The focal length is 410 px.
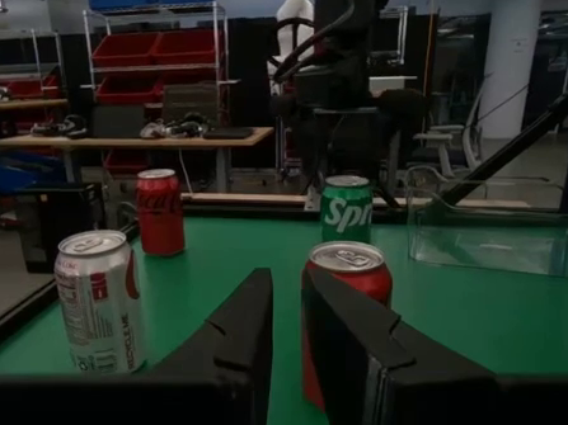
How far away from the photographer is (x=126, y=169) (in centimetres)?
360.3

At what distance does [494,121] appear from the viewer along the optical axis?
4.036 m

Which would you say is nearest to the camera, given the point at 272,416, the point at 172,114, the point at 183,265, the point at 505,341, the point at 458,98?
the point at 272,416

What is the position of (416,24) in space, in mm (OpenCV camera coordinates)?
(1142, -1642, 3707)

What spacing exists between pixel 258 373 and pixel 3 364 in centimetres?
41.9

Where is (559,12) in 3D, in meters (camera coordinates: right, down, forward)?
(2.448, -1.793, 3.900)

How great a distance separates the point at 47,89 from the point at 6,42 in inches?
34.57

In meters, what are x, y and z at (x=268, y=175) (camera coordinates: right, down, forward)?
(-0.141, -0.318, 3.573)

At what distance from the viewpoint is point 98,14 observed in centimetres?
348.8

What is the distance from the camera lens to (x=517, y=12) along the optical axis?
387.6 cm

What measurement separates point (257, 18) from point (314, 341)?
383.6 centimetres

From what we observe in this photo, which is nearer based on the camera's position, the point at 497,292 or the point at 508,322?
the point at 508,322

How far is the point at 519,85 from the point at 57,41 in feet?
14.087

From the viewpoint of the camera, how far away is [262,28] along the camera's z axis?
3.488 metres

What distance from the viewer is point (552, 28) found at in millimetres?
3926

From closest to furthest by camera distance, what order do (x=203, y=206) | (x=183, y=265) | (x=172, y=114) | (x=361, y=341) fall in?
1. (x=361, y=341)
2. (x=183, y=265)
3. (x=203, y=206)
4. (x=172, y=114)

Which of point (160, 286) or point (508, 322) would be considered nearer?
point (508, 322)

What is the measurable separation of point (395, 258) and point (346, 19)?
34.0cm

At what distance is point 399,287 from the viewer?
52.8 cm

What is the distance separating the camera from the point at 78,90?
3696 mm

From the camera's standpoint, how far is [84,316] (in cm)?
31.3

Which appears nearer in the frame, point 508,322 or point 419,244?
point 508,322

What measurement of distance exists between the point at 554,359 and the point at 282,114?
386 mm
